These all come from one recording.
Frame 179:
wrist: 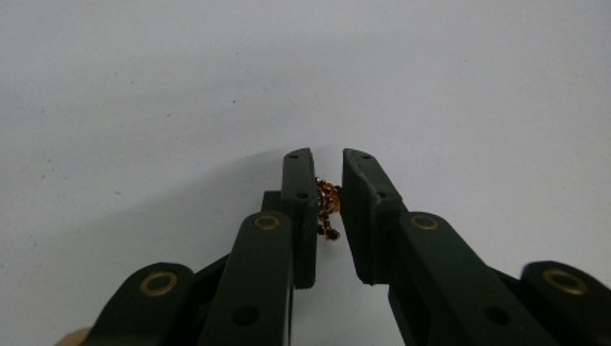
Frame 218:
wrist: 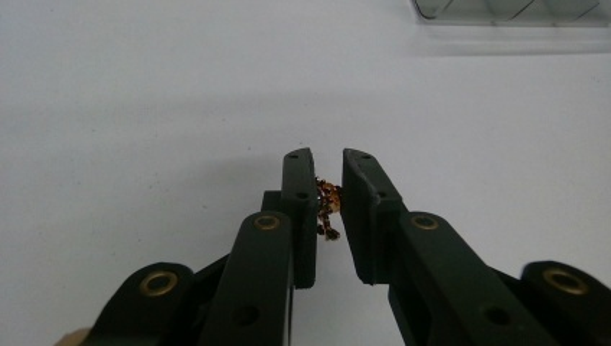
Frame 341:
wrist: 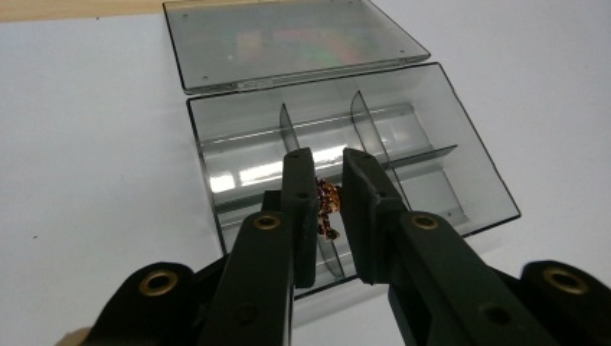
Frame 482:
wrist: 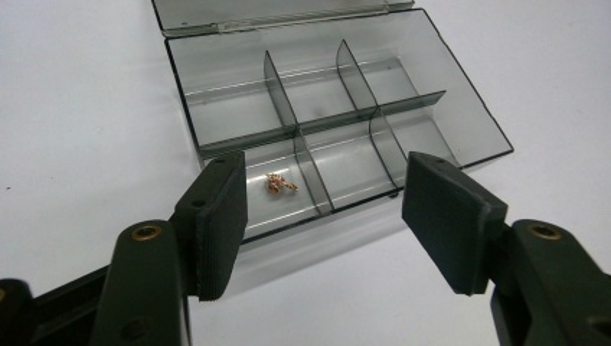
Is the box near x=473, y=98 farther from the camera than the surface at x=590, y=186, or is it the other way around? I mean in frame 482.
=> surface at x=590, y=186
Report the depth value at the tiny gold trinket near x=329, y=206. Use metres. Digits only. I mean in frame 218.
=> 0.103
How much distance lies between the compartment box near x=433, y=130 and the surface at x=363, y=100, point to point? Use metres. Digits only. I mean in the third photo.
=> 0.061
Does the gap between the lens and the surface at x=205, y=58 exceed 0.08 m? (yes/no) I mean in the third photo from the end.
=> yes
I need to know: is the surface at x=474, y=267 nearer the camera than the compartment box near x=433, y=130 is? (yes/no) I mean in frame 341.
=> yes
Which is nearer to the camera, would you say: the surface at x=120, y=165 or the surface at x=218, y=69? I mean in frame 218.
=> surface at x=120, y=165
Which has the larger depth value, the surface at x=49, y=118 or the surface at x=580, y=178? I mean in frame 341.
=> surface at x=580, y=178
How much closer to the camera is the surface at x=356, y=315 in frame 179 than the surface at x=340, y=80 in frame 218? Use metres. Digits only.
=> 0.052
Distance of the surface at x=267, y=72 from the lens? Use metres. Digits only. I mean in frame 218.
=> 0.158
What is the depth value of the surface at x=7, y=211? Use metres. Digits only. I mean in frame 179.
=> 0.097
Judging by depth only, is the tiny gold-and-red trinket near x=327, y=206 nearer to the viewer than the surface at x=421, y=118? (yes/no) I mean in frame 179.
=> yes
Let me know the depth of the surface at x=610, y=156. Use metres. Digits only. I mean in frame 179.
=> 0.168
